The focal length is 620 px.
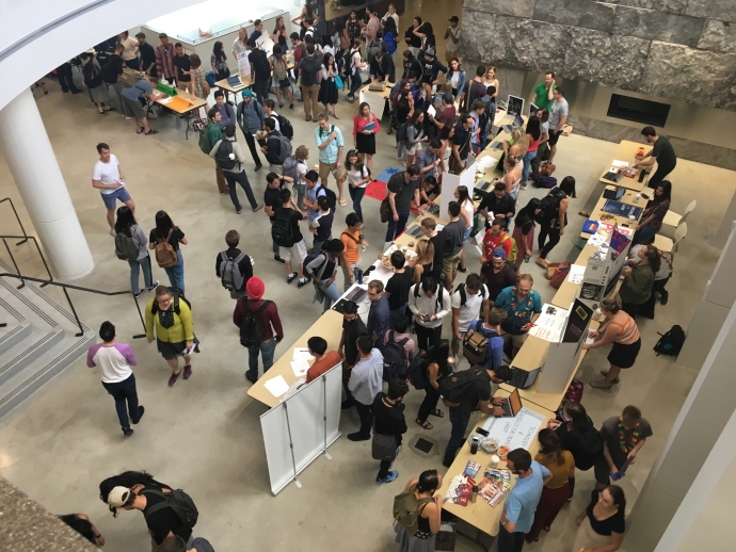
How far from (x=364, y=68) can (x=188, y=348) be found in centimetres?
862

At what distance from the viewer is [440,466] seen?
6566 mm

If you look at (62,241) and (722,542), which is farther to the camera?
(62,241)

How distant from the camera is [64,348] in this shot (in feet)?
25.2

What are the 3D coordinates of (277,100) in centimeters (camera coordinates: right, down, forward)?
(-197, -383, 1352)

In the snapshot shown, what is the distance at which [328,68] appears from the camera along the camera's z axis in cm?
1248

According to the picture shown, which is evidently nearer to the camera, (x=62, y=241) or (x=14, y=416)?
(x=14, y=416)

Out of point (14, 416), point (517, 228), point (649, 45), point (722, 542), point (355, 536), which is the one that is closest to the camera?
point (722, 542)

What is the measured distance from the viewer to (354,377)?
19.7 feet

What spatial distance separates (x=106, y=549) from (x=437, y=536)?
3.09 meters

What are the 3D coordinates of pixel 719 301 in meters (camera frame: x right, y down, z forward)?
(4.03, 0.29, 7.11)

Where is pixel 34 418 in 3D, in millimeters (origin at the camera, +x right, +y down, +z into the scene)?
(-3796, 1621, 7055)

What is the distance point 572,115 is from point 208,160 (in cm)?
734

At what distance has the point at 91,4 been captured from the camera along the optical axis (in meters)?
7.36

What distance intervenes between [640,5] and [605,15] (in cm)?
61

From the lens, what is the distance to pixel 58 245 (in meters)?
8.55

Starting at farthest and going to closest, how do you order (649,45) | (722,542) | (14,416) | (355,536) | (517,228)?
(649,45), (517,228), (14,416), (355,536), (722,542)

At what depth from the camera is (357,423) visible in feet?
23.0

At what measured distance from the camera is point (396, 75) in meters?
15.0

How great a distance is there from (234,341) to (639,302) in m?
5.10

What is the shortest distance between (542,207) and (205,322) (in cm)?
482

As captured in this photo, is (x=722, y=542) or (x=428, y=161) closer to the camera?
(x=722, y=542)

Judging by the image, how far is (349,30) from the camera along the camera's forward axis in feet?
48.2
